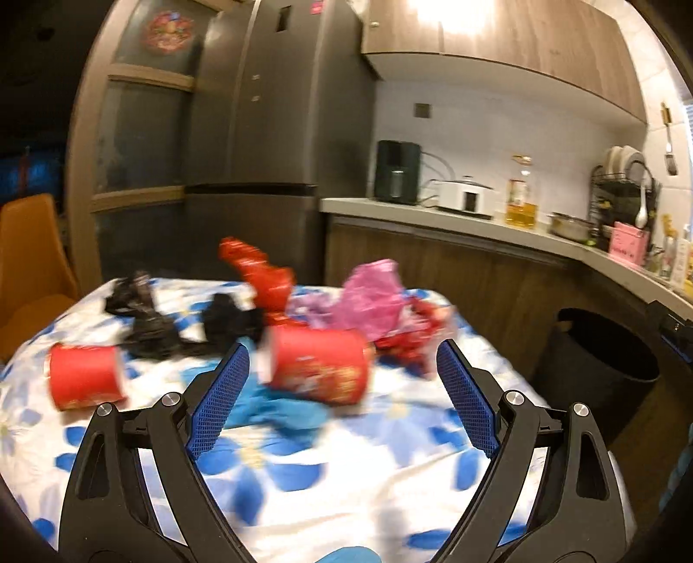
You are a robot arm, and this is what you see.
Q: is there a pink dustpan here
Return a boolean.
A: False
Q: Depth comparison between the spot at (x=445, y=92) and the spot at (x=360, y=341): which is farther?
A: spot at (x=445, y=92)
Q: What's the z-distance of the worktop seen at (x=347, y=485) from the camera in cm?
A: 15.1
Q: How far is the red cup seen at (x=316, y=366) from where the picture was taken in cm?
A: 19.7
